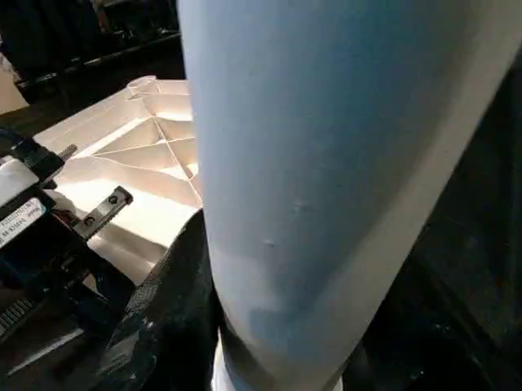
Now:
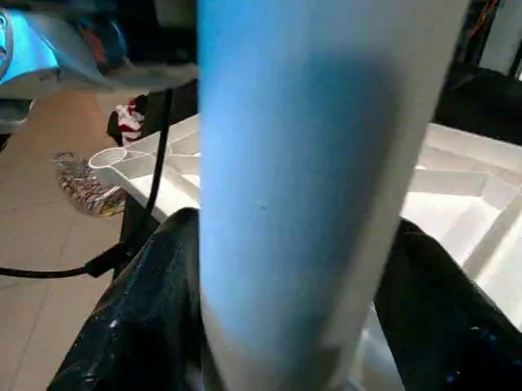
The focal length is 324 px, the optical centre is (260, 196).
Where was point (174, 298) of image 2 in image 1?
on the gripper
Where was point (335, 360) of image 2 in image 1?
on the gripper
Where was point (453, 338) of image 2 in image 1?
on the gripper
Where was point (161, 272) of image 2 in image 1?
on the gripper
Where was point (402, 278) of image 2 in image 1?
on the gripper
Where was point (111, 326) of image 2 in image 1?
on the gripper
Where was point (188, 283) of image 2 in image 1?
on the gripper
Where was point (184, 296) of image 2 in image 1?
on the gripper
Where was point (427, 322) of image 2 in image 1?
on the gripper
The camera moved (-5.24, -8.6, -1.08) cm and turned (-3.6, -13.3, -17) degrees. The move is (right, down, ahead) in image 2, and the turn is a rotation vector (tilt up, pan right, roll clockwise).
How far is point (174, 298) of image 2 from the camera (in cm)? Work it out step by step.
In image 1: it moves with the camera, so can't triangulate
Depth ≈ 6.6 cm
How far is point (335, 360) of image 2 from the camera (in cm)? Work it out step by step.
In image 1: it moves with the camera, so can't triangulate
Depth ≈ 7.7 cm
